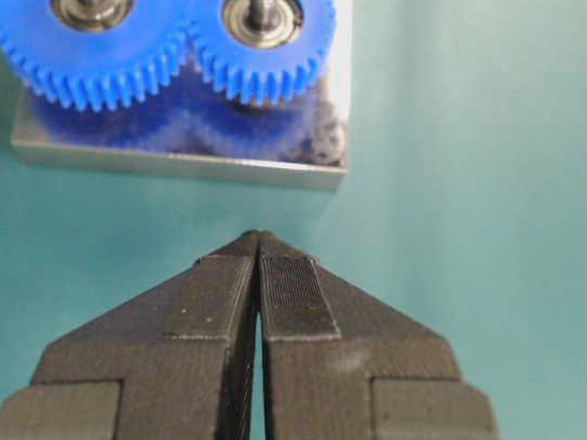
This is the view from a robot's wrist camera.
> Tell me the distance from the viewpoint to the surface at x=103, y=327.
11.3 cm
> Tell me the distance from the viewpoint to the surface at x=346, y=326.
10.0 cm
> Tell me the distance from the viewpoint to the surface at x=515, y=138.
33.4 cm
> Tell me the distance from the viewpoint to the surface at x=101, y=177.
30.5 cm
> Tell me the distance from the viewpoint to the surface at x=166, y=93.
30.0 cm
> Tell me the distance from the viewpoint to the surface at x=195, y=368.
10.1 cm
